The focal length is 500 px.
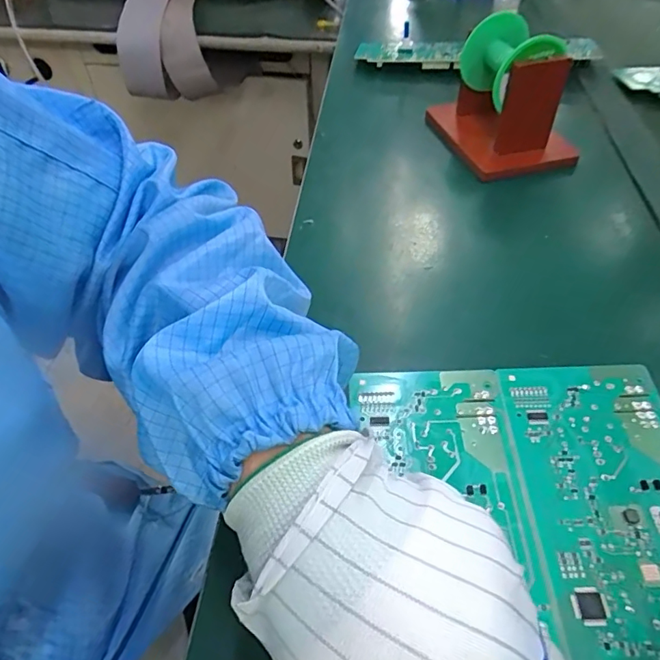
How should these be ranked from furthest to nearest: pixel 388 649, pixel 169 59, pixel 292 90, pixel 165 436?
pixel 292 90, pixel 169 59, pixel 165 436, pixel 388 649

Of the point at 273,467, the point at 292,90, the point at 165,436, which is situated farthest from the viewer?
the point at 292,90

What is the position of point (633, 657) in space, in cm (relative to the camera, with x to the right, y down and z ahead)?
(11.9, 12.8, 19.5)

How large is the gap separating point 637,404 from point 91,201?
297 mm

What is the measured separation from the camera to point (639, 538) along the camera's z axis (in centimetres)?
22.1

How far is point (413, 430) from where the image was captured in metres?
0.26

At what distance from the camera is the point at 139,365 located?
190mm

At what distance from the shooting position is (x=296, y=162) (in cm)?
119.5

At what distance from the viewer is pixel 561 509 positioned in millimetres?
230

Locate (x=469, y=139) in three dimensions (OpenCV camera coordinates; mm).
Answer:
(141, -193, 502)

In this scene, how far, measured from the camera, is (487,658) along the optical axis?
0.14 m

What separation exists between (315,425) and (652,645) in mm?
160

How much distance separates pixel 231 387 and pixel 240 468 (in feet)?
0.10

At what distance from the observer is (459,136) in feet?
1.65

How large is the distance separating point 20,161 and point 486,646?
0.833 ft

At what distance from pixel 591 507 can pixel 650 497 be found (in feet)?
0.09

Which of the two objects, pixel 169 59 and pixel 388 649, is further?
pixel 169 59

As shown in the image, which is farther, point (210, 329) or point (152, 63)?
point (152, 63)

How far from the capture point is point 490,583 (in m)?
0.15

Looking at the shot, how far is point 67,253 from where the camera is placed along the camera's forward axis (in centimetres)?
23.8

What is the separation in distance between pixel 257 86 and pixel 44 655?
1.19 m

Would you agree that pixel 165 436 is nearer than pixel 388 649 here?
No

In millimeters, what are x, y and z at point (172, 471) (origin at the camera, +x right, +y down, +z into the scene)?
(-64, 57, 202)
